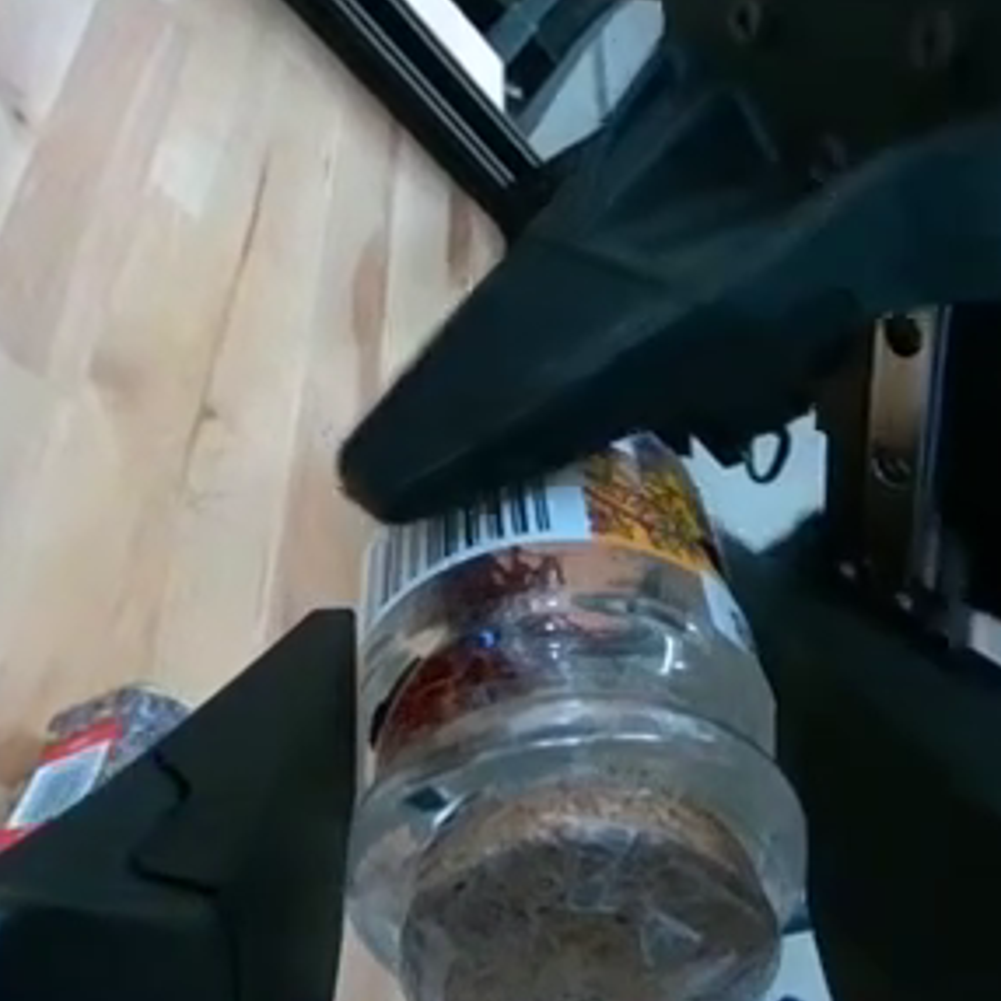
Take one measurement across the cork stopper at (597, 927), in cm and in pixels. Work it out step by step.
Real size: about 2.6 cm
Edge pixels: (404, 927), (775, 927)
Size in pixels = 775 - 404 = 371 px
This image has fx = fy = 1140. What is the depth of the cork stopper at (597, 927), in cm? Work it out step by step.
Distance = focal length * real size / size in pixels = 1140 * 2.6 / 371 = 8.0 cm
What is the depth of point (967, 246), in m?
0.12
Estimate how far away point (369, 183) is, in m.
0.54
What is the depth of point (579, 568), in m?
0.10
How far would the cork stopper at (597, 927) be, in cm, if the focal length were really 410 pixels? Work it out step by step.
Distance = focal length * real size / size in pixels = 410 * 2.6 / 371 = 2.9 cm
